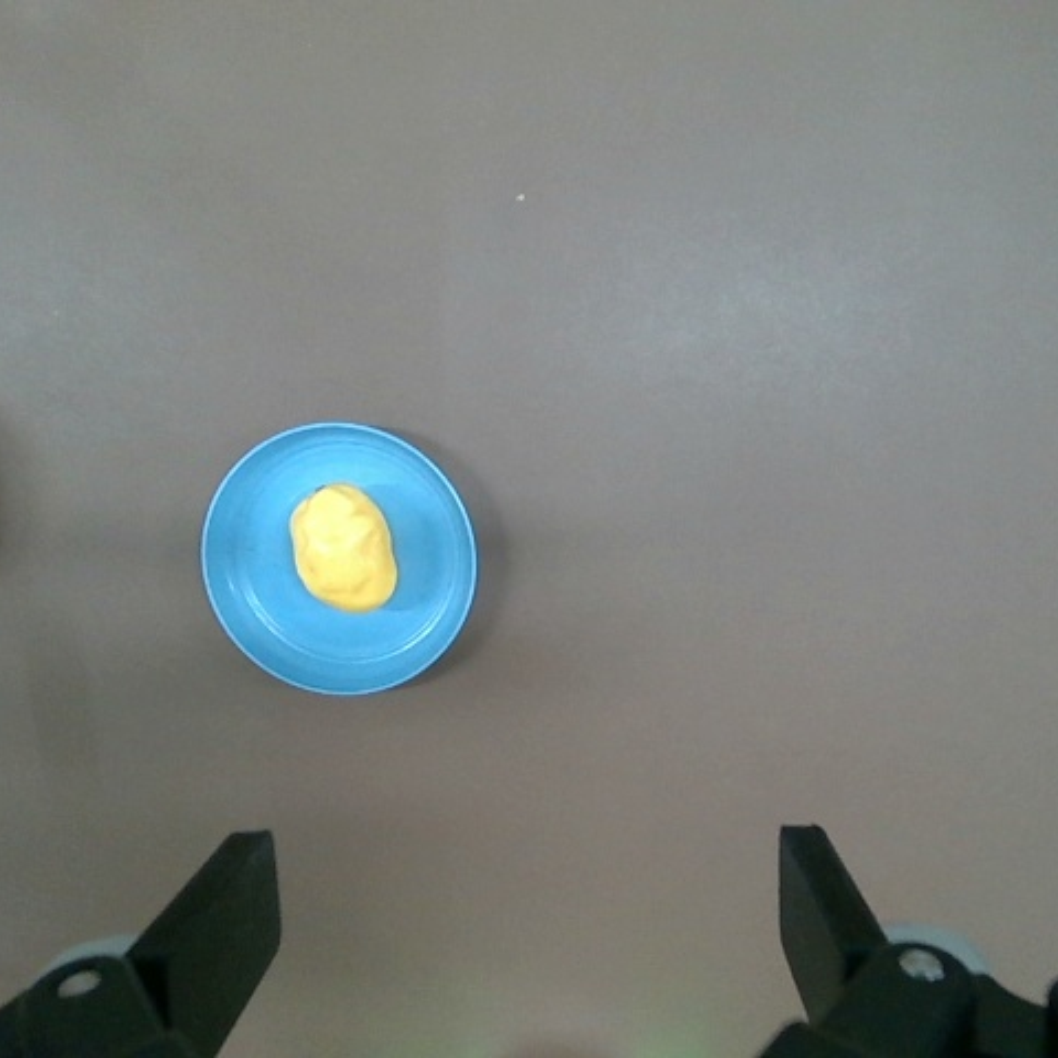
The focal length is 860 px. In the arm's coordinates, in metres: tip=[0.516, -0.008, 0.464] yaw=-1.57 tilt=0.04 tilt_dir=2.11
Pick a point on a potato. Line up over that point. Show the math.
Potato: at (344, 549)
Where the gripper would land: (585, 528)
Offset right in the picture ≈ -0.160 m
Offset up in the picture ≈ -0.006 m
Picture right, in the arm's axes = (cos(yaw), sin(yaw)) = (cos(-1.57), sin(-1.57)) = (0.001, -1.000)
Picture up, in the arm's axes = (-sin(yaw), cos(yaw)) = (1.000, 0.001)
Move = offset right * picture right + offset up * picture up = -0.160 * (0.001, -1.000) + (-0.006) * (1.000, 0.001) = (-0.006, 0.160) m
Target = tip + move = (0.516, -0.008) + (-0.006, 0.160) = (0.510, 0.152) m
Length of the move = sqrt((-0.006)^2 + 0.160^2) = 0.160 m
Lined up before moving (within 0.02 m)? 0.160 >= 0.02, so no
